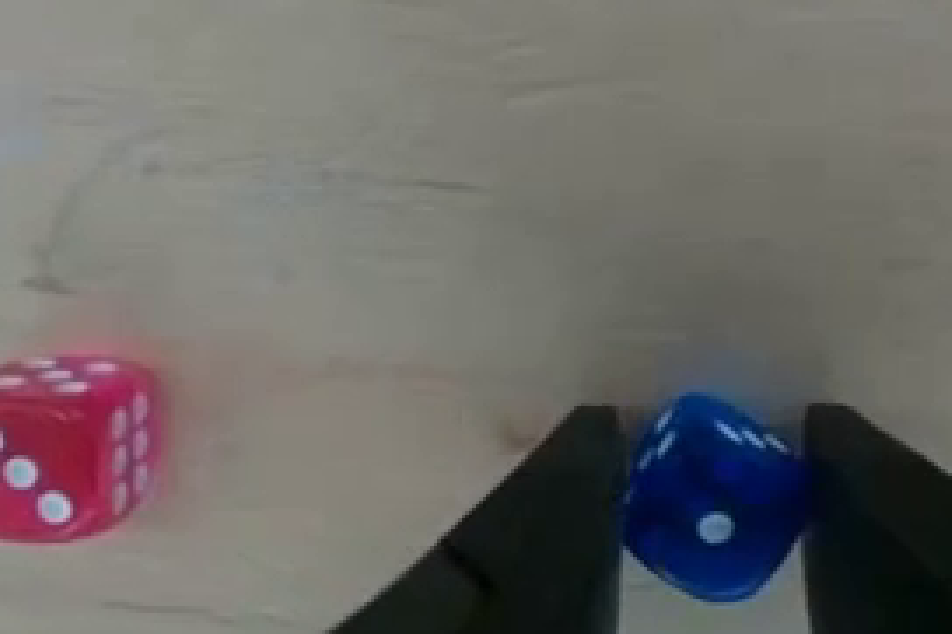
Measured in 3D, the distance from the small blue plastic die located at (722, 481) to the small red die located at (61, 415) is 6 centimetres.
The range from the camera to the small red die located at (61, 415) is 10 centimetres.
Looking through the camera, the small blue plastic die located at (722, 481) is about 10 centimetres away.
